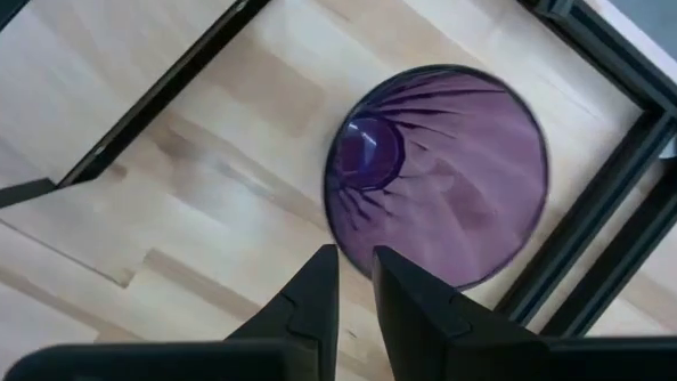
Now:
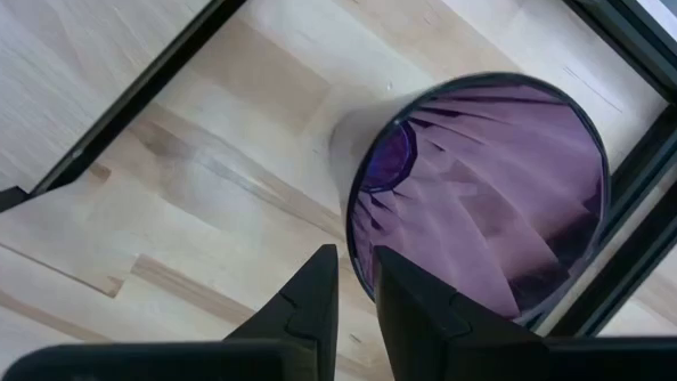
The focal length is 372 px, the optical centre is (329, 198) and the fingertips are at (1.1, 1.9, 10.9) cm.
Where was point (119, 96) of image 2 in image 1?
[137, 100]
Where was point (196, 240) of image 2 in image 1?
[204, 235]
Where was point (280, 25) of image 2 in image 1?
[281, 40]
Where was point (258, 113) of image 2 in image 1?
[260, 118]
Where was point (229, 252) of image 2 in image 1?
[234, 247]
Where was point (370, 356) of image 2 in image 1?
[366, 351]
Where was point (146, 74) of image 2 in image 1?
[162, 81]
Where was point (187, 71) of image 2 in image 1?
[199, 80]
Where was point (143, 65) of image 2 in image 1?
[159, 72]
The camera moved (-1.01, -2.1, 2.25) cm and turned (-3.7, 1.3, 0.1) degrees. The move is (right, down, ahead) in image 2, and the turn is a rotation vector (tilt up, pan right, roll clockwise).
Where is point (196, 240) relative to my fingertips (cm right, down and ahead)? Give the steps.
In image 1: (204, 235)
Lens distortion: small
With the camera's turn undone = (204, 235) rotated by (3.7, -1.3, -0.1) degrees = (195, 211)
Parallax in y = 211 - 240 = -29 px
Pixels from centre = 211 - 198 = 13 px
Depth = (focal length * move down - pixels from centre * move ahead) / parallax = (372 * (-2.1) - 13 * 2.25) / (-29) = (-781.2 - 29.25) / (-29) = -810.45 / (-29) = 27.9 cm
Right of the camera = (x - centre x) * depth / focal length = (196 - 329) * 27.9 / 372 = -10.0 cm
Down from the camera = (y - centre y) * depth / focal length = (240 - 198) * 27.9 / 372 = 3.1 cm
From the fingertips = (right, down, depth) - fingertips = (-10.0, 3.1, 27.9) - (1.1, 1.9, 10.9) = (-11.1, 1.2, 17.0) cm
Between the fingers? no
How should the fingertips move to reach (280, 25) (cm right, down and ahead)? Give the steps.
In image 1: (281, 40)
Lens distortion: small
With the camera's turn undone = (281, 40) rotated by (3.7, -1.3, -0.1) degrees = (270, 10)
Parallax in y = 10 - 25 = -15 px
Pixels from centre = 10 - 198 = -188 px
Depth = (focal length * move down - pixels from centre * move ahead) / parallax = (372 * (-2.1) - (-188) * 2.25) / (-15) = (-781.2 - (-423)) / (-15) = -358.2 / (-15) = 23.9 cm
Right of the camera = (x - centre x) * depth / focal length = (280 - 329) * 23.9 / 372 = -3.1 cm
Down from the camera = (y - centre y) * depth / focal length = (25 - 198) * 23.9 / 372 = -11.1 cm
From the fingertips = (right, down, depth) - fingertips = (-3.1, -11.1, 23.9) - (1.1, 1.9, 10.9) = (-4.2, -13.0, 13.0) cm
Between the fingers? no
